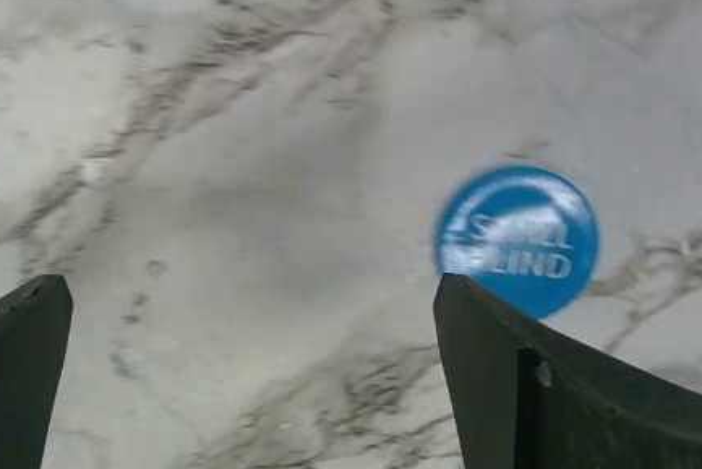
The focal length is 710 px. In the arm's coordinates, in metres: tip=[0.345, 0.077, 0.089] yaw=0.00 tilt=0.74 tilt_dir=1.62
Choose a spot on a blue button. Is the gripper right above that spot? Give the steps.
Blue button: pixel (516, 226)
Spot straight below the gripper: (275, 229)
Error right in the image ≈ 0.076 m
Error up in the image ≈ 0.001 m
Image right, in the arm's axes = (cos(yaw), sin(yaw)) = (cos(0.00), sin(0.00)) = (1.000, 0.000)
Image up, in the arm's axes = (-sin(yaw), cos(yaw)) = (0.000, 1.000)
Move = error right × image right + error up × image up = 0.076 × (1.000, 0.000) + 0.001 × (0.000, 1.000) = (0.076, 0.001) m
Target = tip + move = (0.345, 0.077) + (0.076, 0.001) = (0.421, 0.078) m
Distance to move = √(0.076² + 0.001²) = 0.076 m
Lined up (within 0.02 m)? 0.076 ≥ 0.02, so no
